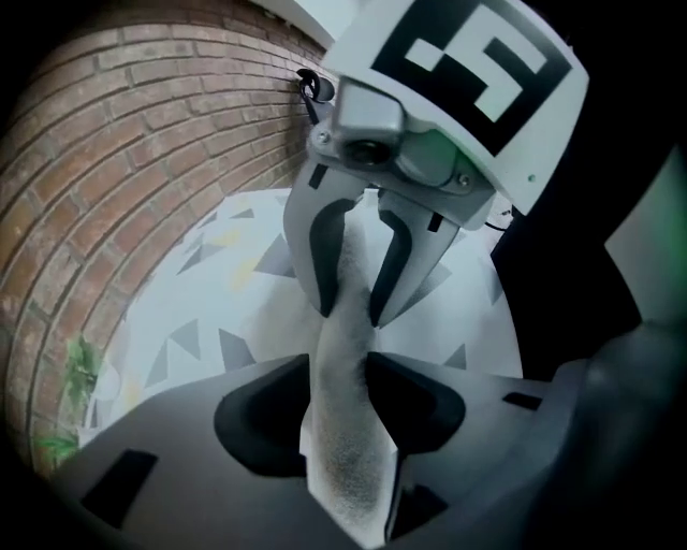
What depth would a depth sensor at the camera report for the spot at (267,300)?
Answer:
Maybe 17.4 cm.
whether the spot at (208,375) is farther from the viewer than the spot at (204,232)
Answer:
no
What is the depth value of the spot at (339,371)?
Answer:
About 10.2 cm.
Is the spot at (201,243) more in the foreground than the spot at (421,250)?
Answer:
no
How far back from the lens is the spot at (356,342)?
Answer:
11.5 cm from the camera.
